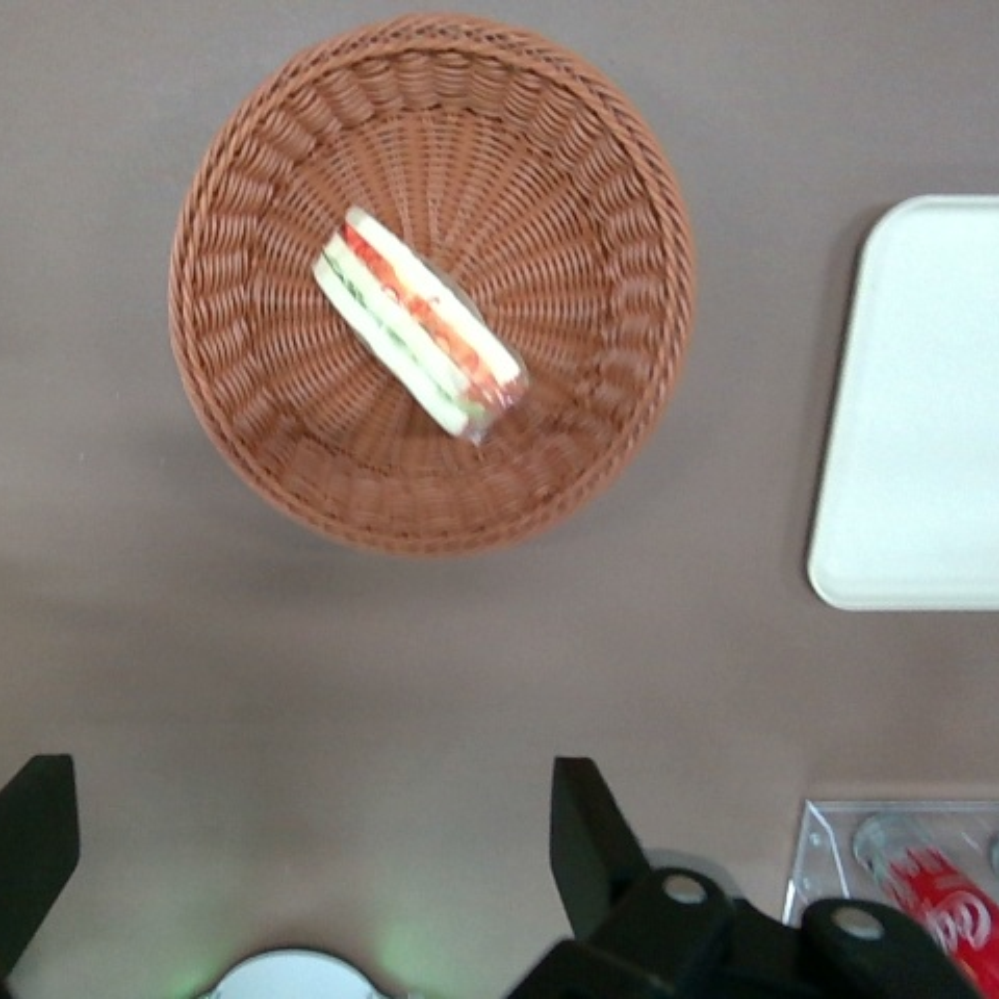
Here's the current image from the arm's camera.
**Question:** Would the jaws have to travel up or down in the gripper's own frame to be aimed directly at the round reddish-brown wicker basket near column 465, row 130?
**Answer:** up

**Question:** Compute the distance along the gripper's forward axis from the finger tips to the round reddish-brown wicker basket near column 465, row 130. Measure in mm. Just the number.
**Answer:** 337

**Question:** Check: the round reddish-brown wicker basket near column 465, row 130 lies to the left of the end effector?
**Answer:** No

